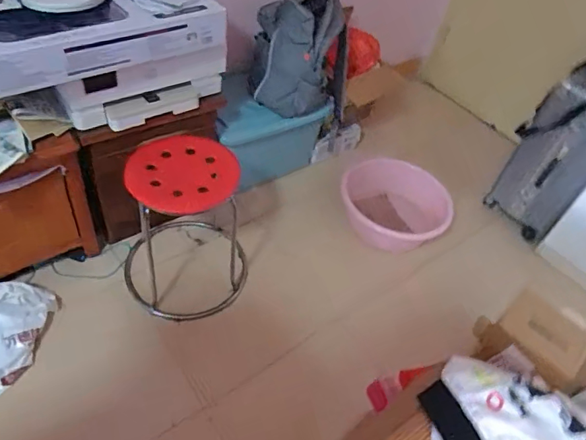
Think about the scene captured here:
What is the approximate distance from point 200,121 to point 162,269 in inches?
19.43

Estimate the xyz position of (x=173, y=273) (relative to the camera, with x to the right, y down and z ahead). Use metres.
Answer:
(-0.386, 0.172, 1.487)

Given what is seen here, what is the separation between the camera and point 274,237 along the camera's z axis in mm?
1651

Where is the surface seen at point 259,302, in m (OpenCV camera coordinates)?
(-0.114, 0.271, 1.544)

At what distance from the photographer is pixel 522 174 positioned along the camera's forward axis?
174.0 cm

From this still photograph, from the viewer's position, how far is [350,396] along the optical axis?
1367mm

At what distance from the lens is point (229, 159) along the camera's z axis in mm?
1239

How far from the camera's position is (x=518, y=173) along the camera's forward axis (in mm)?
1755

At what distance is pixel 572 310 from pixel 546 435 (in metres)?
1.08

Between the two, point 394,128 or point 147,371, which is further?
point 394,128

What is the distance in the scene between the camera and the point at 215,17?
1137 mm

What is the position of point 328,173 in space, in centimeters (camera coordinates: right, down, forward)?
(13.1, -17.1, 168.0)

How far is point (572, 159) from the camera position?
156.8 cm

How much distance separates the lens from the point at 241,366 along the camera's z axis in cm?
143.7

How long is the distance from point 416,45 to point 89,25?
1.40m

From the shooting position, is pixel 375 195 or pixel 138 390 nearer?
pixel 138 390

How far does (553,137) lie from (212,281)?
126.4cm

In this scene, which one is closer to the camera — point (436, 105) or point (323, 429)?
point (323, 429)

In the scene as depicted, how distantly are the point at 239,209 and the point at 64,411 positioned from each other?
2.687 ft

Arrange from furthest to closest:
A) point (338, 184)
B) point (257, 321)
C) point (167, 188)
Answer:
1. point (338, 184)
2. point (257, 321)
3. point (167, 188)

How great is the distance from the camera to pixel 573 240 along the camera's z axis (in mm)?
1688

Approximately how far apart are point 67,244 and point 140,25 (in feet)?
2.47

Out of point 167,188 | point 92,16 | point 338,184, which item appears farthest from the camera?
point 338,184
